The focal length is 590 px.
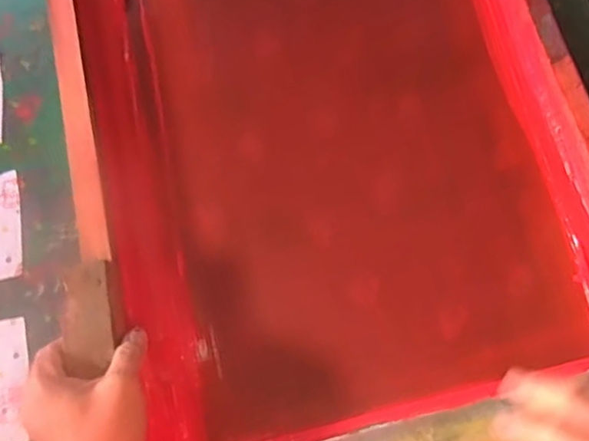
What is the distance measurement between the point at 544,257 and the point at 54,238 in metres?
0.490

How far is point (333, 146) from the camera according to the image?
609 mm

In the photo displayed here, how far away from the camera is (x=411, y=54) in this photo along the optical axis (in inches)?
25.43

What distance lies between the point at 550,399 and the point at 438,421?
0.371 ft

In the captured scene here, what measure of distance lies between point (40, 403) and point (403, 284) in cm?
32.4

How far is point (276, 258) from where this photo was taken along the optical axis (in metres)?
0.570

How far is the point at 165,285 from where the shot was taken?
574 millimetres

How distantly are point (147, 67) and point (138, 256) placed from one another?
21.3 cm

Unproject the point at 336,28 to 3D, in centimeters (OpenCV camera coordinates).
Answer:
(4.9, -21.3, 65.4)

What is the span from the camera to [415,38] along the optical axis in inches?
25.62

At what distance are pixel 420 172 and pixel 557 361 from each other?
0.223 metres

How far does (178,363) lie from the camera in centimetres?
55.6

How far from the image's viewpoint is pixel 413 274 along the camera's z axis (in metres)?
0.564

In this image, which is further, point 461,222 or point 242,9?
point 242,9

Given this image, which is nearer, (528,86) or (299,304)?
(299,304)

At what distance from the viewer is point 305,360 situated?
0.548 meters

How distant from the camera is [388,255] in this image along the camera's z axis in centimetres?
57.0

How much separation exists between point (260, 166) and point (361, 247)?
130 mm

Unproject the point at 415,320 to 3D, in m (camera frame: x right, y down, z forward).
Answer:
(0.117, 0.095, 0.553)

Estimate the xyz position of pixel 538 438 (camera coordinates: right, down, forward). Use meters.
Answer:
(0.178, 0.158, 0.414)
